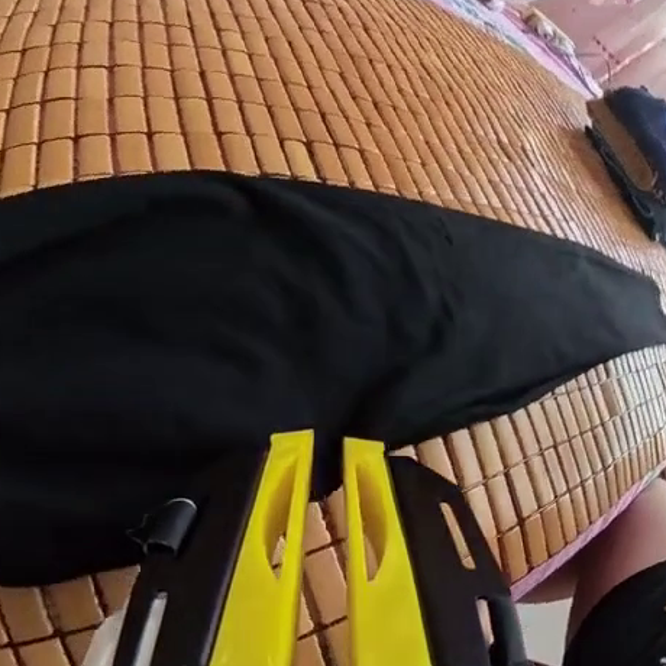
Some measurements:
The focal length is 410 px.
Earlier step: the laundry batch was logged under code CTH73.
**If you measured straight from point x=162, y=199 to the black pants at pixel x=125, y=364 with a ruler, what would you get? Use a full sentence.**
The vector from point x=162, y=199 to the black pants at pixel x=125, y=364 has a length of 9.2 cm.

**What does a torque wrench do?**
It tightens a fastener to a chosen torque.

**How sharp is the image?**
Somewhat soft and slightly blurry

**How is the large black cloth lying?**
Spread out fairly flat

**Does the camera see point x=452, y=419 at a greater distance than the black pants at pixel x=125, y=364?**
Yes

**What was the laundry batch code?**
The laundry batch code was CTH73.

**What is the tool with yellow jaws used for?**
It is used for gripping and picking up objects.

